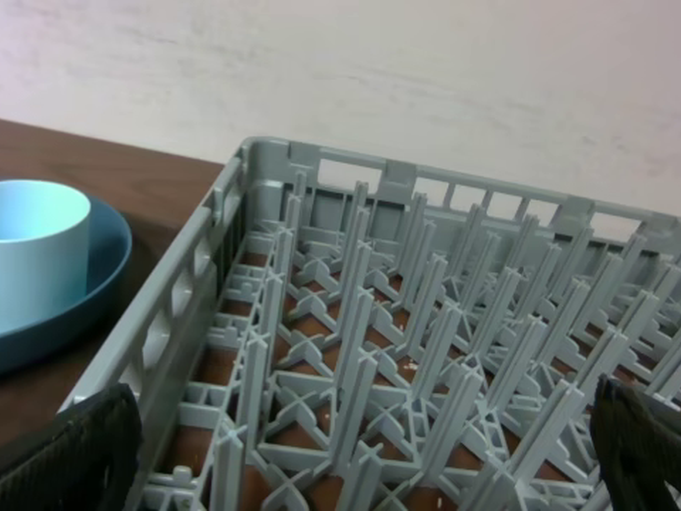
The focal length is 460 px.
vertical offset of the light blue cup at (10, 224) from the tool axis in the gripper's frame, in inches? The up/down move of the end effector in its own frame that lines it up with the light blue cup at (10, 224) is 1.3in down.
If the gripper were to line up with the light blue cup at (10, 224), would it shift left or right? The light blue cup at (10, 224) is positioned to the gripper's left.
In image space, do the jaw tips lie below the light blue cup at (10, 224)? Yes.
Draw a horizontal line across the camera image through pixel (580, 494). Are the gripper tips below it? No.
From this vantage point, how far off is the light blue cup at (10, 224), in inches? The range from the camera to the light blue cup at (10, 224) is 11.4in.
